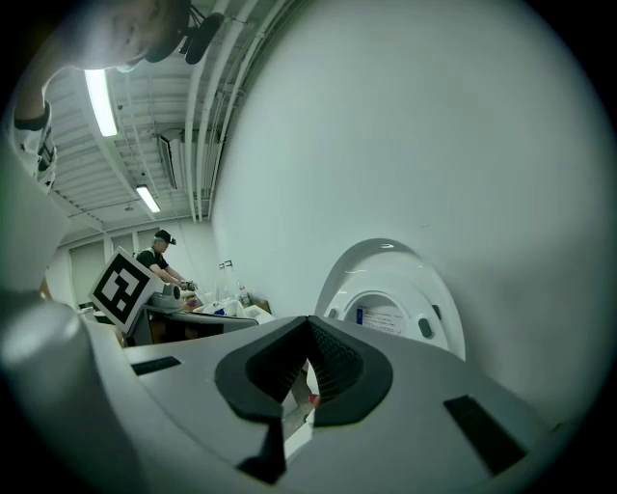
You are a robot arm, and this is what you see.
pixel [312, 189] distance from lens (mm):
566
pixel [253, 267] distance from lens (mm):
1321
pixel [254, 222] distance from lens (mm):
1104
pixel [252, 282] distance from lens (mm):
1447
